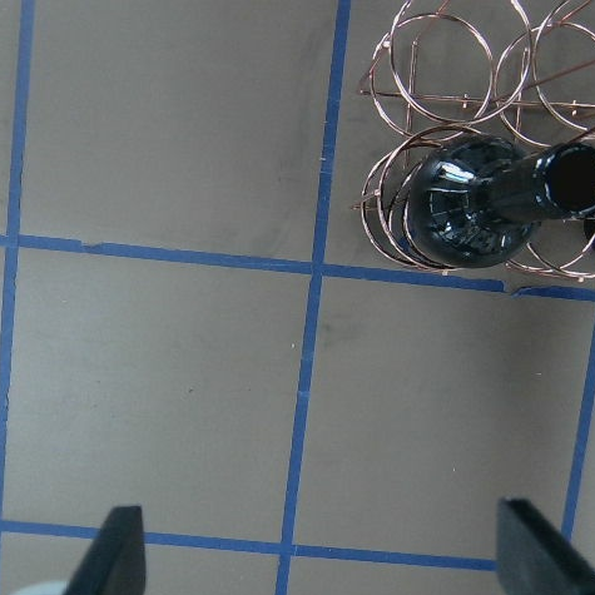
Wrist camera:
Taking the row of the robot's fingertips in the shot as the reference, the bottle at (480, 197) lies above it.
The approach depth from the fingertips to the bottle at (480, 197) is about 12.6 cm.
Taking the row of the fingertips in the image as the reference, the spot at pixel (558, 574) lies below it.
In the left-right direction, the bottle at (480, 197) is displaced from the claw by 8.7 cm right.
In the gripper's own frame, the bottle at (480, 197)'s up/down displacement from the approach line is 9.7 cm up.
